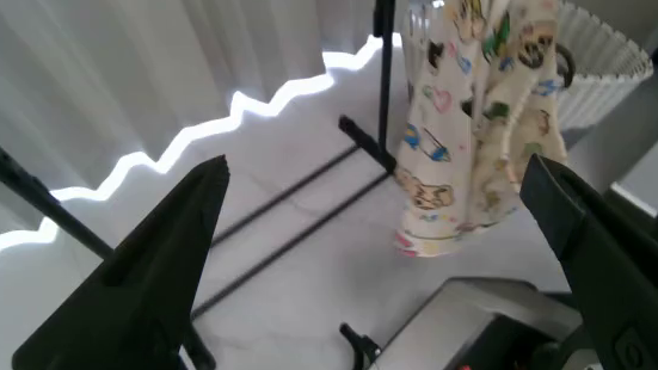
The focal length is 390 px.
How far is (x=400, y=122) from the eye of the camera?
1289mm

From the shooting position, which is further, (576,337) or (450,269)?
(450,269)

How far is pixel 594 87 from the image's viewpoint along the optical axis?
2.421ft

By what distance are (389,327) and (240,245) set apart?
17.55 inches

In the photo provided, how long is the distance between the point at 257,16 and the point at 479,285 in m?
0.94

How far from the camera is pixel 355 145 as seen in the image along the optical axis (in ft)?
4.13

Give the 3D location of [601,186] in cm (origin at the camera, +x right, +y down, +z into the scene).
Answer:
(81.7, 0.6, 112.8)

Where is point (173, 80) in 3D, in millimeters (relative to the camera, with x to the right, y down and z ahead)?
(-446, -301, 1131)

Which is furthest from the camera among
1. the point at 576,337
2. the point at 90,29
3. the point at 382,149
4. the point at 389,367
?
the point at 382,149

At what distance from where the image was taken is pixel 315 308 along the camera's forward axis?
3.170ft

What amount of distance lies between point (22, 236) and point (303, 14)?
1023mm

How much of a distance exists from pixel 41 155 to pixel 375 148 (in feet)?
3.00

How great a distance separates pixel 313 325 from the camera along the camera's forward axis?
94.1cm

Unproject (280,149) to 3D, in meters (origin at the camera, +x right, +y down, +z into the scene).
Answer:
(-0.155, -0.112, 1.251)

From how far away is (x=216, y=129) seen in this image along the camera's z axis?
129.0 centimetres

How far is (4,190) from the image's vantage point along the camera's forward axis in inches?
38.94

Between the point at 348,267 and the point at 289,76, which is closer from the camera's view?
the point at 348,267

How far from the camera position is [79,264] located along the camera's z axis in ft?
3.44

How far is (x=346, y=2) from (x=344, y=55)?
0.20 metres

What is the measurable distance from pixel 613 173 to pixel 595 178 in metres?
0.06

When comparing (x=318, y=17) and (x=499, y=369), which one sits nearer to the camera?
(x=499, y=369)

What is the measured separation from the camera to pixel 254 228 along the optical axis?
1096 millimetres

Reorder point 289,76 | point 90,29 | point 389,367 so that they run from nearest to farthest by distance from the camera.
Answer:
point 389,367, point 90,29, point 289,76
